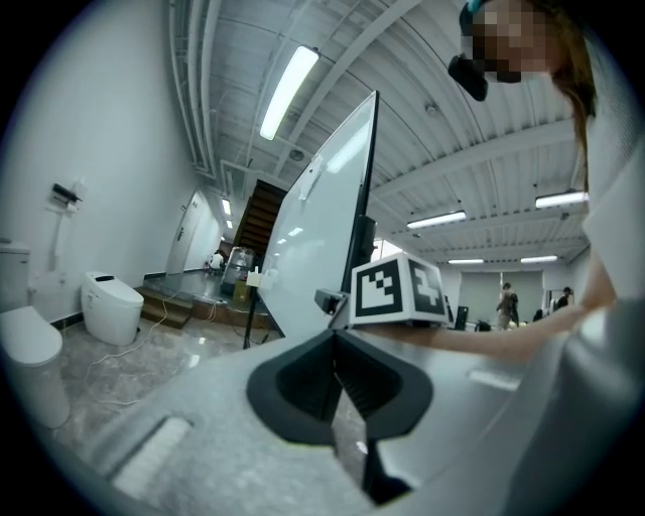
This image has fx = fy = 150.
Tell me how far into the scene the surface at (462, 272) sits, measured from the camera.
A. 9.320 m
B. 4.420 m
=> B.
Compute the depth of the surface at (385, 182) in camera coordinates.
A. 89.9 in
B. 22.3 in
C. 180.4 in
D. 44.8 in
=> A.
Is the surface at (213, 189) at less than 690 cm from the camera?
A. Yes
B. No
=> A.
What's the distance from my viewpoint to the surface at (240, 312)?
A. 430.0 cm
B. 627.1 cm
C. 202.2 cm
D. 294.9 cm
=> C.
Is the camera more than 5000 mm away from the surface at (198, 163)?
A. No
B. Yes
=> A.
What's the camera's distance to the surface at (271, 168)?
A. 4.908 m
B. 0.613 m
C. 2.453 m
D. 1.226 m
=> C.
